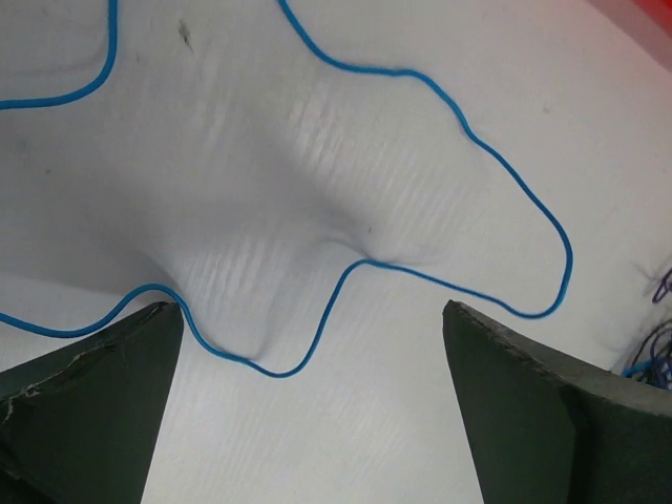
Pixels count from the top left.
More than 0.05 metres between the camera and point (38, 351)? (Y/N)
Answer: Y
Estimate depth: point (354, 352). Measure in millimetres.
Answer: I'd say 191 millimetres.
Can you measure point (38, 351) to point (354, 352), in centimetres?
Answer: Roughly 11.4 centimetres in a straight line.
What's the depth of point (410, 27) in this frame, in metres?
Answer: About 0.140 metres.
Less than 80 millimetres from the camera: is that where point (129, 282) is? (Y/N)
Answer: N
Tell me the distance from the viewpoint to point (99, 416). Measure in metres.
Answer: The depth is 0.092 metres.
